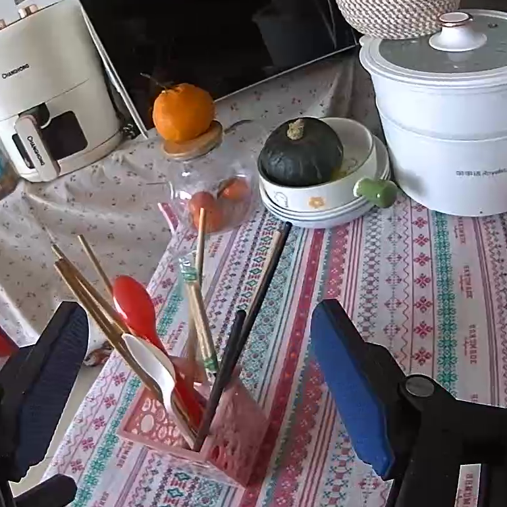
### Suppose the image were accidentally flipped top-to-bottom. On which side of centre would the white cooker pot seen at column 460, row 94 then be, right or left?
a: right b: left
a

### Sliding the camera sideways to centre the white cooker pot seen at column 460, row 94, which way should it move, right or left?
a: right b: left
a

